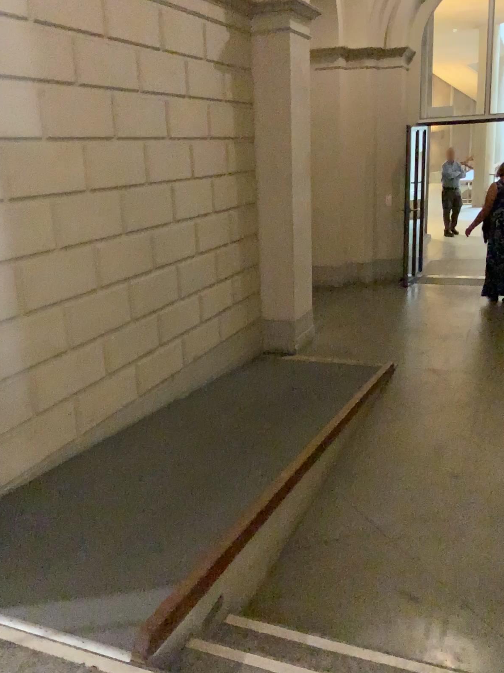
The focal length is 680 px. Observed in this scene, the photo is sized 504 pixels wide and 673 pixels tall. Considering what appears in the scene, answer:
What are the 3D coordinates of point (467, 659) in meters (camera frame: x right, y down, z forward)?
(0.80, 1.20, 2.58)

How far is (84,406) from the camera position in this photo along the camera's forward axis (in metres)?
3.95

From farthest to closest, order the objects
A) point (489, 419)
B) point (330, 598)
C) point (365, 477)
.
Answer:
point (489, 419) > point (365, 477) > point (330, 598)

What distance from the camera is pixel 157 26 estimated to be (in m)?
4.42

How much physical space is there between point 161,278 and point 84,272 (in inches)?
34.5

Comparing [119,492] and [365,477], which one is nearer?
[119,492]

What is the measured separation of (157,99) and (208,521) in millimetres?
2815

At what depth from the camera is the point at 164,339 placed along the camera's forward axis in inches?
187

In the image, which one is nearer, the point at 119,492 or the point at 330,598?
the point at 330,598

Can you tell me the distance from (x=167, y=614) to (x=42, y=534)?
0.91 m

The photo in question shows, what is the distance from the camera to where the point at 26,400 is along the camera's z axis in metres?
3.47

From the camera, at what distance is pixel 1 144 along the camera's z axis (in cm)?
316

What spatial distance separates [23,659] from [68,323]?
76.8 inches

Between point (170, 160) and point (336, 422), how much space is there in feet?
6.87

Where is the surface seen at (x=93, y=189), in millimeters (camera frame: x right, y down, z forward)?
(-907, -843, 3874)

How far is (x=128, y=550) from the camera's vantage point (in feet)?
9.16

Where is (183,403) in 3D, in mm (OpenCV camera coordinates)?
(-491, 476, 4842)

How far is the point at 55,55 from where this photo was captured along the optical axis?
3489mm

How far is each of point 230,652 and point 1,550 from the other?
3.57 feet

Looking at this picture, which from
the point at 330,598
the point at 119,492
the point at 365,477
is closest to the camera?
the point at 330,598

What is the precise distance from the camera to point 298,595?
303 centimetres

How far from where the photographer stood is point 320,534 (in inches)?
138
